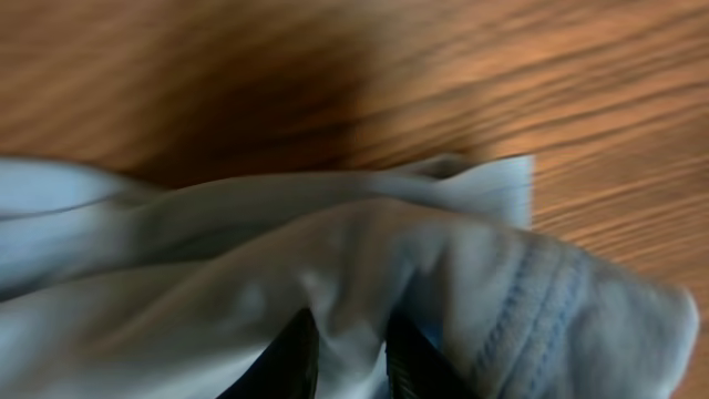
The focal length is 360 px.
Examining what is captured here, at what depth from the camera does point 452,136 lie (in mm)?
125

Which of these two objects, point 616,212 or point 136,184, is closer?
point 136,184

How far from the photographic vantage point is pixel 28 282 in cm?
12.2

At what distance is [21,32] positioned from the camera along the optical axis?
9.8 cm

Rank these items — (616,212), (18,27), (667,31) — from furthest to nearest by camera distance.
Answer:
(616,212), (667,31), (18,27)

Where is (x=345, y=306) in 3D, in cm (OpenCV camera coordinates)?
(-0.3, 3.1, 10.6)

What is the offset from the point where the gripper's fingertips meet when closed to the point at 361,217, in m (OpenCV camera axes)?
(0.003, -0.028, 0.023)

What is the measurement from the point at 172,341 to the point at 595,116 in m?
0.167

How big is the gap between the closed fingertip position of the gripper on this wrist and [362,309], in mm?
8

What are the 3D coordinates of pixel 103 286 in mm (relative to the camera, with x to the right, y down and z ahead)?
(-85, 29, 120)

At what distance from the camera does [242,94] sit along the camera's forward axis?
11.2 cm

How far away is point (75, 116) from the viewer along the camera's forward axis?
4.28 inches

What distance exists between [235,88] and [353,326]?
0.261ft

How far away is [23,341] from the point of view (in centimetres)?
12.0

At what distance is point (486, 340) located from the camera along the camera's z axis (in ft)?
0.319

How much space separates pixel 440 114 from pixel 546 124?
0.131ft

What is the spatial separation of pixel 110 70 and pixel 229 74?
34mm

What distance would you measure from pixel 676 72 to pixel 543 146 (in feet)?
0.165

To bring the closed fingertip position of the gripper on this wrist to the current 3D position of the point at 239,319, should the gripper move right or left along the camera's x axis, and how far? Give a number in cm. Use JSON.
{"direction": "left", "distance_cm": 3.8}

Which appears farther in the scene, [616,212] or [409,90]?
[616,212]

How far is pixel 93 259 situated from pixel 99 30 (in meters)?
0.073

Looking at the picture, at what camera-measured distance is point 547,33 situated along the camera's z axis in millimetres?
114

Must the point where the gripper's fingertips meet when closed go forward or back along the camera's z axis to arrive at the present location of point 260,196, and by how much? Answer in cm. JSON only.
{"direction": "forward", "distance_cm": 2.6}

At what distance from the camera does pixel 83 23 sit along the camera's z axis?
0.324 feet

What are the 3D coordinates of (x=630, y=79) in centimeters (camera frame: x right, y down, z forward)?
(9.6, -4.2, 12.3)

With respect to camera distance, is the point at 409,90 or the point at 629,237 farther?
the point at 629,237

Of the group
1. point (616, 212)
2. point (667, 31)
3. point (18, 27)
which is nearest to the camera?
point (18, 27)
